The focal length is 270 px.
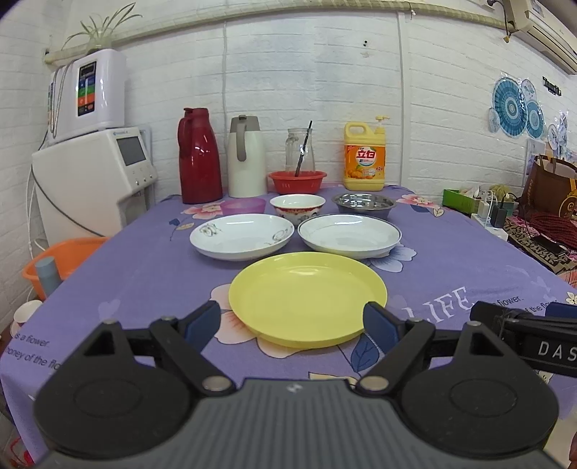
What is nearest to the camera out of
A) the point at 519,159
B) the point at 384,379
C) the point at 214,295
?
the point at 384,379

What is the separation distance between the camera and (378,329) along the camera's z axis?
122 mm

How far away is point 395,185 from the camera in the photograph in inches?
38.69

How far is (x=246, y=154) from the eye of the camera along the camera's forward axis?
741mm

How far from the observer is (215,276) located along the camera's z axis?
1.204 ft

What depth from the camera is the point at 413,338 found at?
81 mm

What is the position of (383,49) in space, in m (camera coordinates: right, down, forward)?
(0.329, -0.730, 0.805)

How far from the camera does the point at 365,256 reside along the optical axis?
385mm

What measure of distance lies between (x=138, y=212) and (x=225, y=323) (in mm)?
793

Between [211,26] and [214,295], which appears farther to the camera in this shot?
[211,26]

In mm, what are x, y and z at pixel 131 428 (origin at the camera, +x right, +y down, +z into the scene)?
(-35, 39, 38)

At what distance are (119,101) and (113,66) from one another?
133 mm

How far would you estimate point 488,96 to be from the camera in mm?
893

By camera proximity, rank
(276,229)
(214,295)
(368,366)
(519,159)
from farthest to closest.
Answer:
(519,159) > (276,229) > (214,295) > (368,366)

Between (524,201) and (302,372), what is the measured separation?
127.4 centimetres

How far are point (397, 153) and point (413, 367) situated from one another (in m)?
1.04

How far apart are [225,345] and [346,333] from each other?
0.12 metres

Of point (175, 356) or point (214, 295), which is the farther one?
point (214, 295)

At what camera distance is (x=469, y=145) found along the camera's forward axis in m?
0.98

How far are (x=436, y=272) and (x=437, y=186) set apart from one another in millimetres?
832

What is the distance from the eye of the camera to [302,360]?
22.8 cm

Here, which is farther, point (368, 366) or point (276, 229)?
point (276, 229)

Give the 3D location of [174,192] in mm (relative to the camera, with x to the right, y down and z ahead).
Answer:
(-466, -178, 927)
